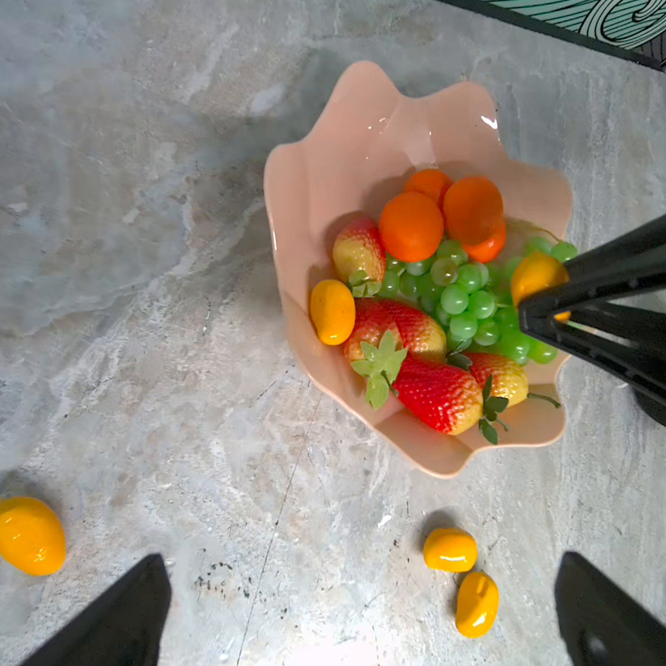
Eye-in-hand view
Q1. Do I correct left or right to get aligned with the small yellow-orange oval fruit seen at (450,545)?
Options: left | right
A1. right

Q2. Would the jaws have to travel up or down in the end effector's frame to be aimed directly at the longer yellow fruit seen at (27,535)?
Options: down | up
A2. down

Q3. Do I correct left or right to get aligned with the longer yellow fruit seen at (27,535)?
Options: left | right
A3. left

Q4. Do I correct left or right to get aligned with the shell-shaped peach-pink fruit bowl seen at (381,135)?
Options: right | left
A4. right

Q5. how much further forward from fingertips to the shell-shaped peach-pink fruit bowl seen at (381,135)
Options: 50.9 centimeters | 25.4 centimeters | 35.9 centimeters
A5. 25.4 centimeters

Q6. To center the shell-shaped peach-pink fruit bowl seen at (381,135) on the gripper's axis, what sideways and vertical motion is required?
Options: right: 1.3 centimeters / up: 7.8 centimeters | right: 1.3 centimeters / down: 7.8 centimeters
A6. right: 1.3 centimeters / up: 7.8 centimeters

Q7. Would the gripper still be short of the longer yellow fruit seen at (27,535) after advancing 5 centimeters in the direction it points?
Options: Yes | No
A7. Yes

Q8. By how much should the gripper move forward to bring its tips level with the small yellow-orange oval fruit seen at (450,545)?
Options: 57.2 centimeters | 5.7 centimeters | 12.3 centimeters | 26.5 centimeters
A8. 12.3 centimeters

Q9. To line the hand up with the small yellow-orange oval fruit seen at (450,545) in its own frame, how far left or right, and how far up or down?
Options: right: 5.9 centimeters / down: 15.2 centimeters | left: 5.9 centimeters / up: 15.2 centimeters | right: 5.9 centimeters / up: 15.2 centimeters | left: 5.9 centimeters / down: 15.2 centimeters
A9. right: 5.9 centimeters / down: 15.2 centimeters

